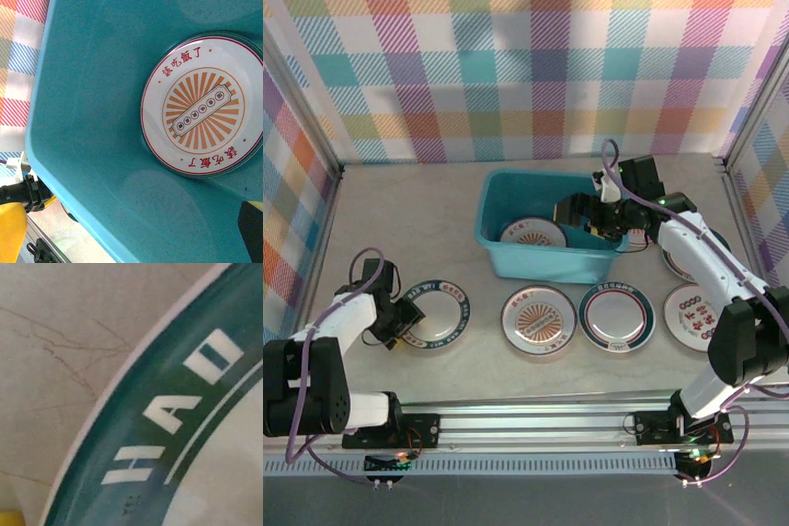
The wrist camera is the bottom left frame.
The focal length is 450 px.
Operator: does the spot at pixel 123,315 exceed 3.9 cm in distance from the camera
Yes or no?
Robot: yes
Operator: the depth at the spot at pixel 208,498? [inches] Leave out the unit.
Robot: 3.7
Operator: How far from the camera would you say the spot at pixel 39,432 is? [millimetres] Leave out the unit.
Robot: 84
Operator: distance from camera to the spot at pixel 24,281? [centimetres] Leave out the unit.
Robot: 7.2
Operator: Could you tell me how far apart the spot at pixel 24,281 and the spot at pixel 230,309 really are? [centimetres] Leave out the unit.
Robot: 3.3
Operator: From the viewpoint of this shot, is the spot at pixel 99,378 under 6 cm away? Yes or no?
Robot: no
